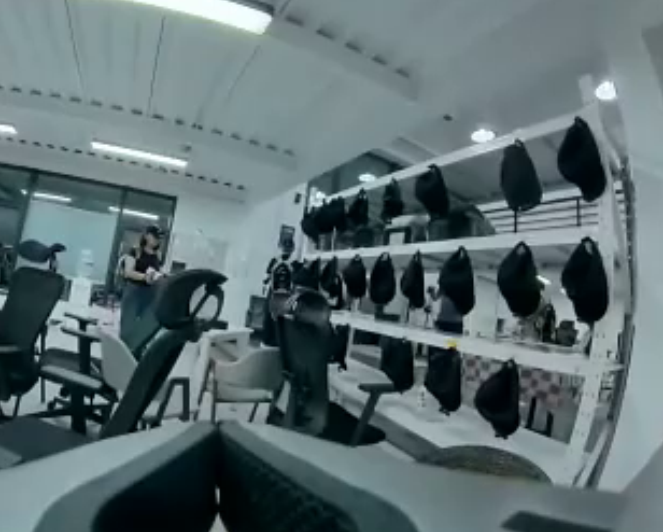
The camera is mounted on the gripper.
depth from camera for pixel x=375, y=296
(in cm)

~181.8 cm

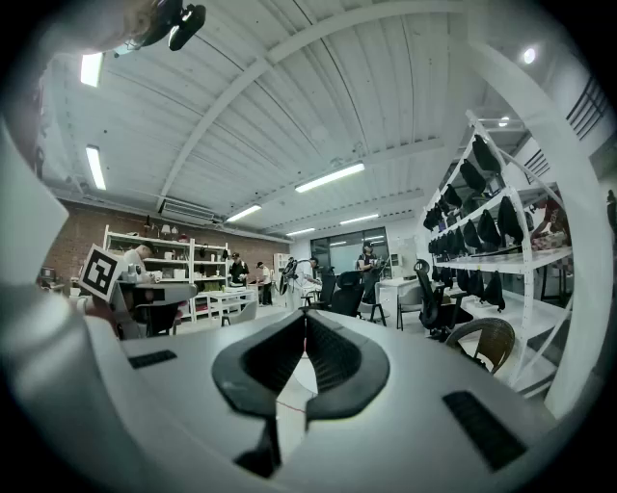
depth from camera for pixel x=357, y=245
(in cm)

~463.3 cm

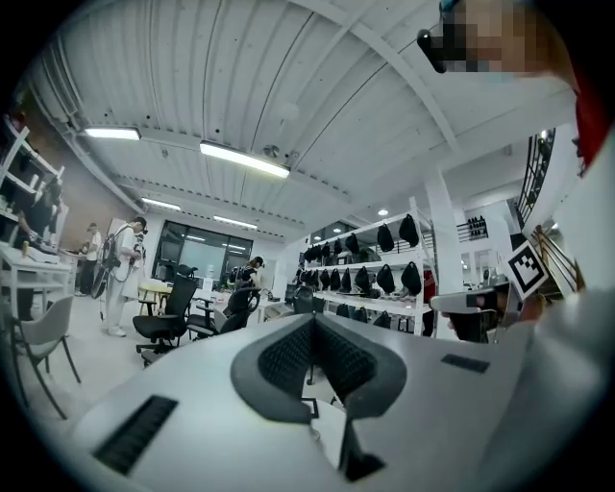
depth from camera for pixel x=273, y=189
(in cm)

~274.3 cm

